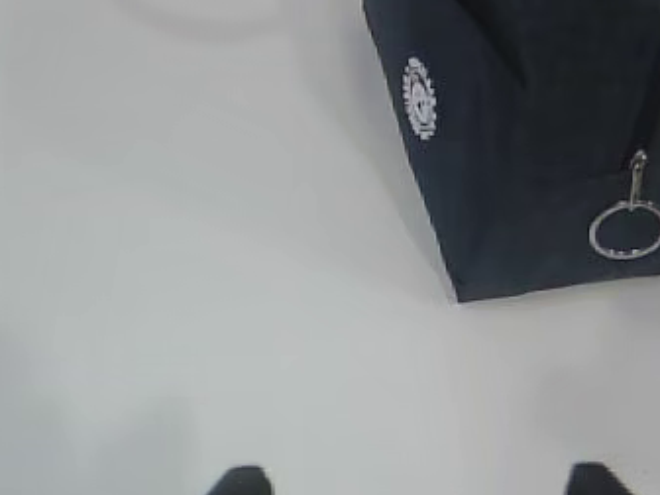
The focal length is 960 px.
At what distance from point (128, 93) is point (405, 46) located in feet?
0.530

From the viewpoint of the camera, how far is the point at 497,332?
1.384 feet

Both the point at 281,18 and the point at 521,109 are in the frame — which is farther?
the point at 281,18

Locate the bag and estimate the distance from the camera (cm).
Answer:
(556, 55), 31.7 cm

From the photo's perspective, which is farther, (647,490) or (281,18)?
(281,18)

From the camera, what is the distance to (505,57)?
33.9cm

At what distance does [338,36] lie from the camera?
0.545 meters

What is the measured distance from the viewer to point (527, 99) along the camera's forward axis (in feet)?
1.086

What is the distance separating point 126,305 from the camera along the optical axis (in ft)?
1.445

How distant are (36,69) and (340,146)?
0.173 meters

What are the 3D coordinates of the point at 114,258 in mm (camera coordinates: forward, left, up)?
(457, 99, -5)

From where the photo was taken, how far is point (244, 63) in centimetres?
53.4

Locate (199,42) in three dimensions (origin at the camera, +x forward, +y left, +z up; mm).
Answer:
(547, 72, 113)

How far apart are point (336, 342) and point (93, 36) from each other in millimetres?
244

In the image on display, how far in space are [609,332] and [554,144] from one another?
11.6 centimetres

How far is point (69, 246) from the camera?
1.517 ft

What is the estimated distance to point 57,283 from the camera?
0.449 metres
